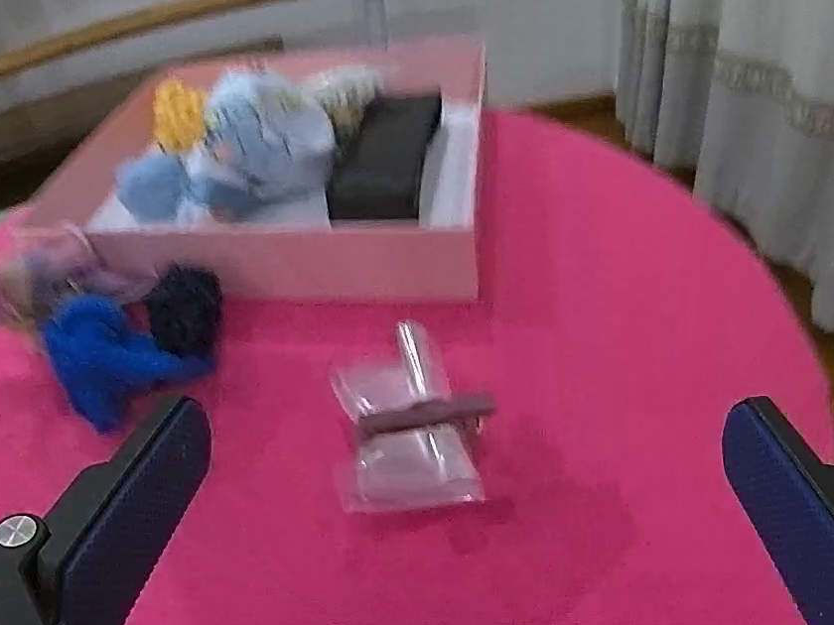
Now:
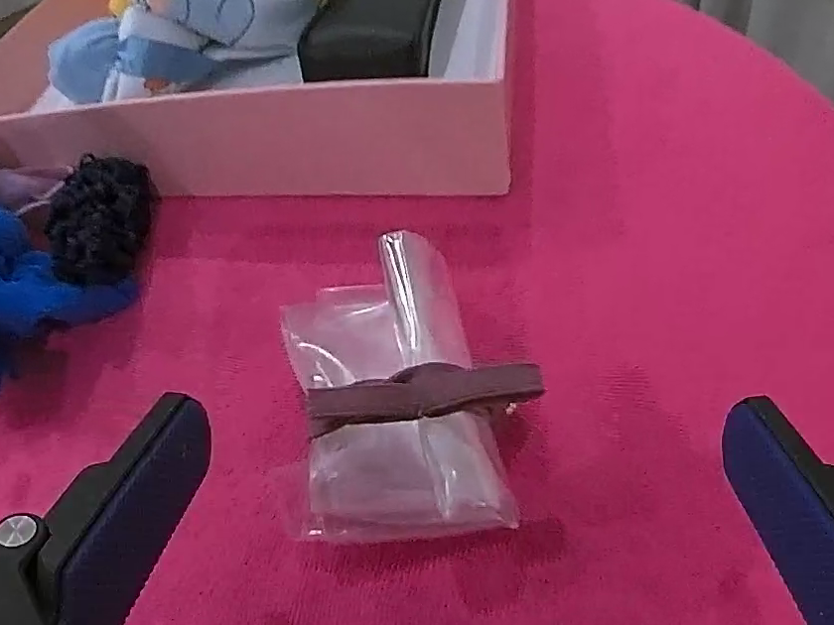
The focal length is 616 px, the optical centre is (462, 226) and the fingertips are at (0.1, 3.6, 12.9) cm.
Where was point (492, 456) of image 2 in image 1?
[470, 457]
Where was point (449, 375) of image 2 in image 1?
[441, 405]
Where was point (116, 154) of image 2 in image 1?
[194, 265]
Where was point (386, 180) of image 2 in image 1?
[394, 290]
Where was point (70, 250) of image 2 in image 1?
[175, 331]
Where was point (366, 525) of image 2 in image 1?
[392, 500]
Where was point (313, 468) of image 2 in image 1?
[359, 464]
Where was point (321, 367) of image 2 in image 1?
[359, 405]
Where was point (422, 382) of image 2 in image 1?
[425, 409]
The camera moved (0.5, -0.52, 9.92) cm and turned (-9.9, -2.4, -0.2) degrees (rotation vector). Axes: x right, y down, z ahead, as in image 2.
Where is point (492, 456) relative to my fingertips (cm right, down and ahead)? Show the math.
Match in image 1: (470, 457)
Lens distortion: small
Corrected for the turn = (470, 457) rotated by (9.9, 2.4, 0.2) degrees = (494, 342)
Parallax in y = 342 − 456 = -114 px
Pixels from centre = 342 − 226 = 116 px
Depth = (focal length × move down − pixels from centre × move ahead) ÷ parallax = (616 × (-0.52) − 116 × 9.92) ÷ (-114) = (-320.32 − 1150.72) ÷ (-114) = -1471.04 ÷ (-114) = 12.9 cm
Right of the camera ≈ 0.7 cm
Down from the camera ≈ 5.1 cm
From the fingertips = (right, down, depth) − fingertips = (0.7, 5.1, 12.9) − (0.1, 3.6, 12.9) = (0.6, 1.5, 0.0) cm
Between the fingers? maybe
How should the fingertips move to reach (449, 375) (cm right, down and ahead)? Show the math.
Match in image 1: (441, 405)
Lens distortion: small
Corrected for the turn = (441, 405) rotated by (9.9, 2.4, 0.2) degrees = (467, 294)
Parallax in y = 294 − 375 = -81 px
Pixels from centre = 294 − 226 = 68 px
Depth = (focal length × move down − pixels from centre × move ahead) ÷ parallax = (616 × (-0.52) − 68 × 9.92) ÷ (-81) = (-320.32 − 674.56) ÷ (-81) = -994.88 ÷ (-81) = 12.3 cm
Right of the camera = (x − centre x) × depth ÷ focal length = (449 − 462) × 12.3 ÷ 616 = -0.3 cm
Down from the camera = (y − centre y) × depth ÷ focal length = (375 − 226) × 12.3 ÷ 616 = 3.0 cm
From the fingertips = (right, down, depth) − fingertips = (-0.3, 3.0, 12.3) − (0.1, 3.6, 12.9) = (-0.4, -0.6, -0.6) cm
Between the fingers? yes
